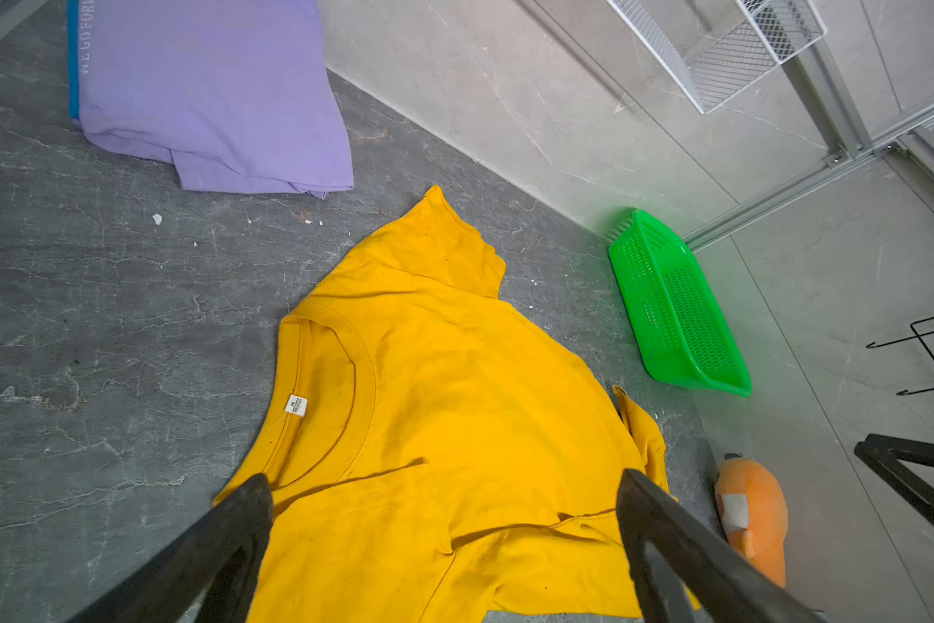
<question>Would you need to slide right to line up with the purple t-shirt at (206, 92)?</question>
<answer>no</answer>
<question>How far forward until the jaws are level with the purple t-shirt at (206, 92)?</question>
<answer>approx. 12.0 in</answer>
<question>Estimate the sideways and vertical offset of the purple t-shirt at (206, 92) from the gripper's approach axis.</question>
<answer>left: 8.7 in, then up: 4.0 in</answer>
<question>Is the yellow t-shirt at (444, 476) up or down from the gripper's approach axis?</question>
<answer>down</answer>
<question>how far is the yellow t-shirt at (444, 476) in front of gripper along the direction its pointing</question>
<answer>approx. 6.6 in</answer>
